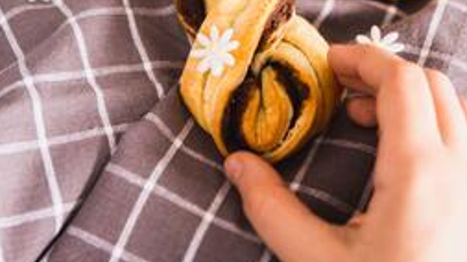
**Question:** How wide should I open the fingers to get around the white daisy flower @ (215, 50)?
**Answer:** around 2.0 cm

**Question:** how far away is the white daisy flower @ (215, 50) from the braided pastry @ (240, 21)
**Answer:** around 1.6 cm

